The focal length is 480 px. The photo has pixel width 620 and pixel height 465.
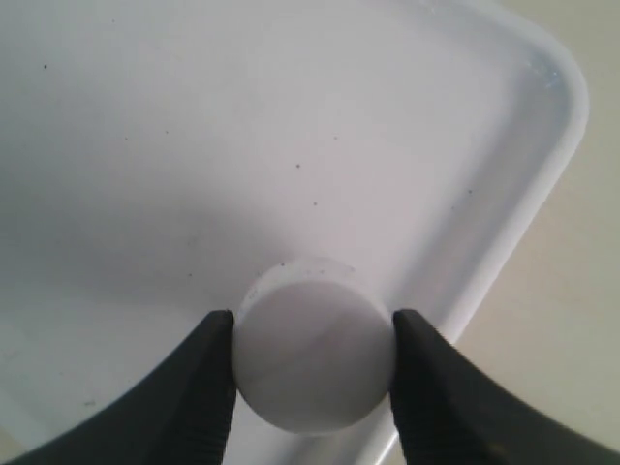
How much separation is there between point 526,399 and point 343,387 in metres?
0.097

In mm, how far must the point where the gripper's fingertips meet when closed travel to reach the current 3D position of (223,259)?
55

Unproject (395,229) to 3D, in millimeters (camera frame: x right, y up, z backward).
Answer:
(30, -6, -164)

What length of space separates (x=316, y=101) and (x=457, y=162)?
2.20 inches

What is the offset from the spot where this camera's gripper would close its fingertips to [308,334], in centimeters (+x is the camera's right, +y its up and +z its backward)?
(-0.2, 0.8, 2.0)

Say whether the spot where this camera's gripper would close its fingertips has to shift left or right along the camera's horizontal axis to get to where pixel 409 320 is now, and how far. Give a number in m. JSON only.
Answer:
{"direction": "right", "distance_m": 0.021}

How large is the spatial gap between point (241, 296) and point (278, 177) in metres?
0.044

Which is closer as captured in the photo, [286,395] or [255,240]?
[286,395]

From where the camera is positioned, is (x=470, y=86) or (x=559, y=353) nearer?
(x=559, y=353)

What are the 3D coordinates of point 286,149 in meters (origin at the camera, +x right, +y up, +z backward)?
(-0.008, 0.023, -0.173)

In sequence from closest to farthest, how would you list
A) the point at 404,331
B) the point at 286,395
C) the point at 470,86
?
the point at 286,395
the point at 404,331
the point at 470,86

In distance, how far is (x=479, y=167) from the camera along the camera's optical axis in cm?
16.9

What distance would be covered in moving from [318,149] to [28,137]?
106 mm

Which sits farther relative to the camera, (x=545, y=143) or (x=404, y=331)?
(x=545, y=143)

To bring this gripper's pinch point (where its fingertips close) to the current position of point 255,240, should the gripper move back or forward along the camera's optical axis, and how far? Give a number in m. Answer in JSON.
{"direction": "forward", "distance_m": 0.044}

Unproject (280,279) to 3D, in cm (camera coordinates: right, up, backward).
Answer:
(-0.6, -1.5, -10.6)

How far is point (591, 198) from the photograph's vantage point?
16.8 centimetres

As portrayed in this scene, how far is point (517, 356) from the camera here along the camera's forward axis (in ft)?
0.505

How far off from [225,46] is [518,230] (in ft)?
0.419

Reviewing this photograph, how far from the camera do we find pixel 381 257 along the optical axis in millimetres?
161

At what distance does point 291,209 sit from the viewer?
16.7 cm

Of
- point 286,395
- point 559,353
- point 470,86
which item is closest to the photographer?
point 286,395

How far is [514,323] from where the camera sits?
0.157 meters

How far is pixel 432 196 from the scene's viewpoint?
0.547 ft

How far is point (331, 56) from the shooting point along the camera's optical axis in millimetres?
183

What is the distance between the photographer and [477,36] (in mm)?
182

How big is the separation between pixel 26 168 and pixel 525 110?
0.182 m
